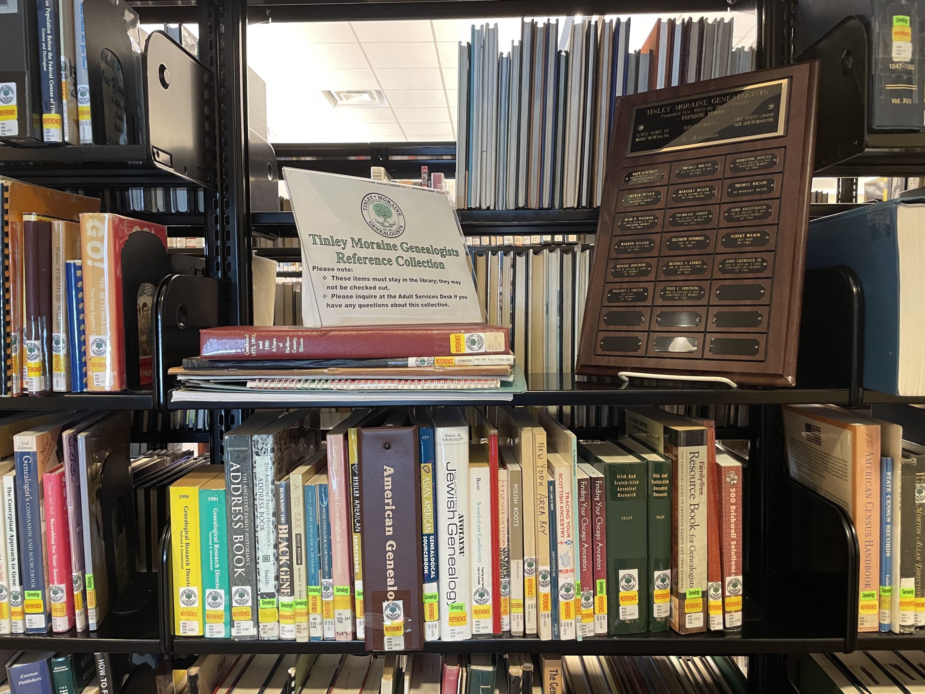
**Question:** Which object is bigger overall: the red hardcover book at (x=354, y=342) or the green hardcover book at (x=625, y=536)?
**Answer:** the red hardcover book

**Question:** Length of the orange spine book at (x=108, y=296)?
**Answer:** ~20.8cm

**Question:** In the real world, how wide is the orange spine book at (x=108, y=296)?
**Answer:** ~4.4cm

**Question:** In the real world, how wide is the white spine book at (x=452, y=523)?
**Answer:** ~3.3cm

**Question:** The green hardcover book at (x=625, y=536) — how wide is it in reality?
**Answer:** ~4.9cm

